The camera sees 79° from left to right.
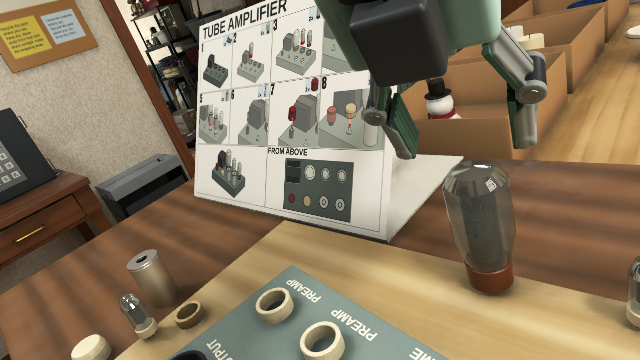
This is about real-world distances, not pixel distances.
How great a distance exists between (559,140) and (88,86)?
7.234 ft

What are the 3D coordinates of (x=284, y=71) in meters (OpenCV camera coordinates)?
(-0.048, -0.146, 0.524)

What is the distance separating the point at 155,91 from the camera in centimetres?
230.1

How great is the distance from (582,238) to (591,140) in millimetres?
363

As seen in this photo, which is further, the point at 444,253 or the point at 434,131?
the point at 434,131

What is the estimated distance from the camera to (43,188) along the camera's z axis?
1.558m

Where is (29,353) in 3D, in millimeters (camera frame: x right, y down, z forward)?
(-330, 197, 442)

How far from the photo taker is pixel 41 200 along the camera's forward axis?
55.35 inches

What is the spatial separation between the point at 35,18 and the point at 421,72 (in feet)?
7.673

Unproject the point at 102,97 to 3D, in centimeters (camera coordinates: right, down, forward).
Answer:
(-118.4, -44.9, 212.1)

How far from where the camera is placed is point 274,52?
21.22 inches

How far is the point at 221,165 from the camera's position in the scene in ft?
2.096

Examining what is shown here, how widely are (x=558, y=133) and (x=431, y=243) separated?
42.7cm

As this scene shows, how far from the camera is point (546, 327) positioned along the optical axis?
26.0cm

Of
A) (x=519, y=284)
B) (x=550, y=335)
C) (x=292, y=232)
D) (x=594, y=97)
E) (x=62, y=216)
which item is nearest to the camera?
(x=550, y=335)

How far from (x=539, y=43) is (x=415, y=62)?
0.850m

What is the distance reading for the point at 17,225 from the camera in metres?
1.377

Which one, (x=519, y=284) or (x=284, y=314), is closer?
(x=284, y=314)

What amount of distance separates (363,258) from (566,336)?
0.586 feet

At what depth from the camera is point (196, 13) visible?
511.1 centimetres

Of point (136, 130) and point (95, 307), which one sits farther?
point (136, 130)

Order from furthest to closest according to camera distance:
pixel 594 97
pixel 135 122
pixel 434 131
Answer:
pixel 135 122 > pixel 594 97 > pixel 434 131

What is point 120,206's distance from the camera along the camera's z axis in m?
1.931
